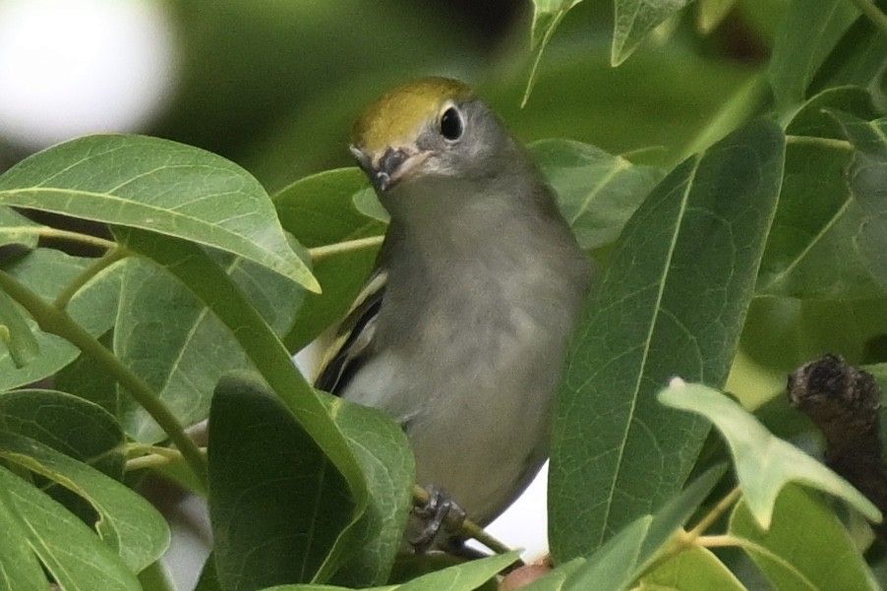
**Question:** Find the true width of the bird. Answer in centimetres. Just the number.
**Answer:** 4.3

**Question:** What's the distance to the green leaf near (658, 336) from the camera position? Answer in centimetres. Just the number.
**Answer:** 30.8

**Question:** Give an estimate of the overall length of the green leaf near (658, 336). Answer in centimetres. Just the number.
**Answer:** 6.3

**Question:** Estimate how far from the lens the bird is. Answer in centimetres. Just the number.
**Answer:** 41.0

